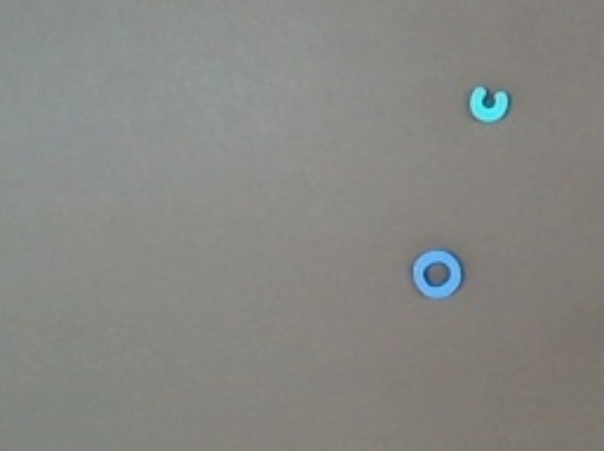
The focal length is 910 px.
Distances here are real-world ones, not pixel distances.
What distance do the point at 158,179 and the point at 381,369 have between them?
203 millimetres

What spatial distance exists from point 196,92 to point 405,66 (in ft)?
0.473

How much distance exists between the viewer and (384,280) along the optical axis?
2.085 feet

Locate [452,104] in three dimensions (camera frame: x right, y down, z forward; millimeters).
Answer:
(102, -82, 611)

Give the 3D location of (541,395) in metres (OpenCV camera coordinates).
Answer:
(0.167, 0.120, 0.624)

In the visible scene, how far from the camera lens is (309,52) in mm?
626

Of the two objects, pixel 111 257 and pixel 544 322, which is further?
pixel 111 257

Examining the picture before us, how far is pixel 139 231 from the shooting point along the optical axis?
665 millimetres

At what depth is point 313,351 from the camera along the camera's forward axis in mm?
652

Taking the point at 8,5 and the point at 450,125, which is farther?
the point at 8,5

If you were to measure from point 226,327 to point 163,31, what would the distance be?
0.208 metres

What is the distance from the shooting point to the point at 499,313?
2.042ft

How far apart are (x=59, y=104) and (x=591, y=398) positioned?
0.420m

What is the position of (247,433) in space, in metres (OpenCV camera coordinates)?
(-0.035, 0.146, 0.669)

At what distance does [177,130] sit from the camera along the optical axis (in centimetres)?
65.1

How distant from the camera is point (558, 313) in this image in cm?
61.4

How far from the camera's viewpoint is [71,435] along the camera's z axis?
27.33 inches

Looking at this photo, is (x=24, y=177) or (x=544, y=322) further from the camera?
(x=24, y=177)

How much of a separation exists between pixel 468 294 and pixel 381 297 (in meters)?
0.060

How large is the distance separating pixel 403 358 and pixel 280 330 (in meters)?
0.087

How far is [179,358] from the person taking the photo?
0.671m
